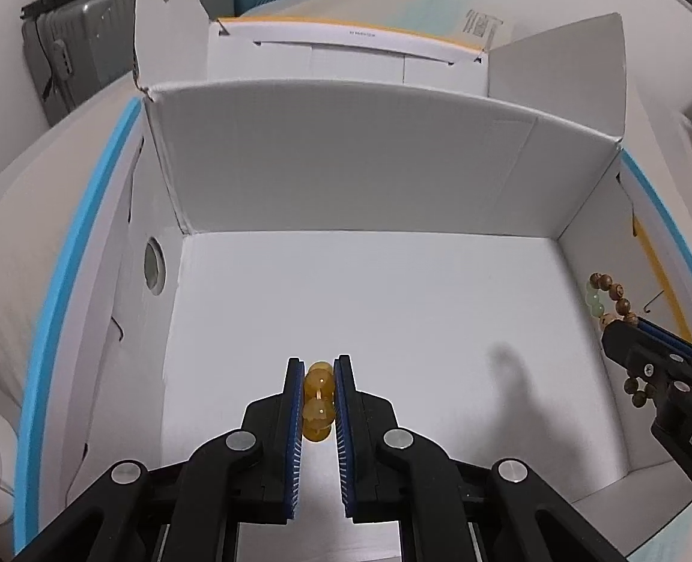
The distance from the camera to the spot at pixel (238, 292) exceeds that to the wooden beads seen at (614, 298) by 9.0 cm.
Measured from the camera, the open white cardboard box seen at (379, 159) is 22.1 cm away.
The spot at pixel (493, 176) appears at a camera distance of 24.0 cm.
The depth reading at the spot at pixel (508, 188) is 25.1 cm.
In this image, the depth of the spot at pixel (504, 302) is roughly 26.1 cm.
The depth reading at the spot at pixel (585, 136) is 21.0 cm.
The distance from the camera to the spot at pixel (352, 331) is 23.2 cm.
